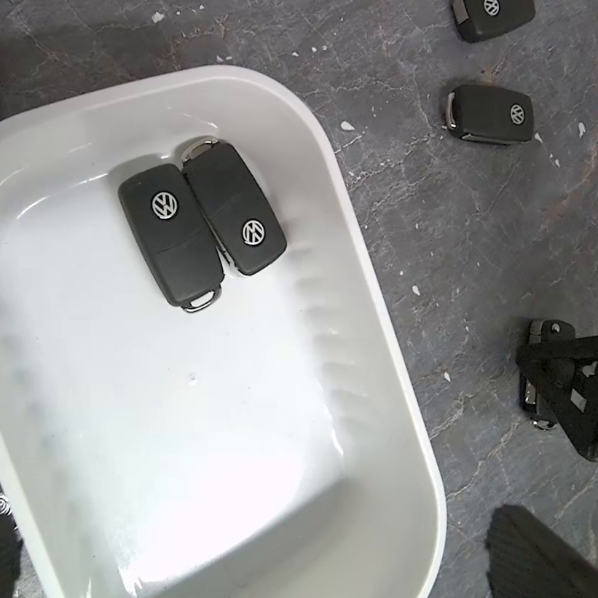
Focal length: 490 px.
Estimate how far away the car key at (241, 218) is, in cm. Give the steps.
True size ≈ 6.9 cm
Opposite edges: (198, 143), (268, 265)
Size in pixels = √((268 - 198)² + (265 - 143)²) = 141 px
Depth = focal length · true size / size in pixels = 490 · 6.9 / 141 = 24.0 cm
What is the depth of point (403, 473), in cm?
24.2
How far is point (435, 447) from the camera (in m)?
0.31
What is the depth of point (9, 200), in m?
0.22
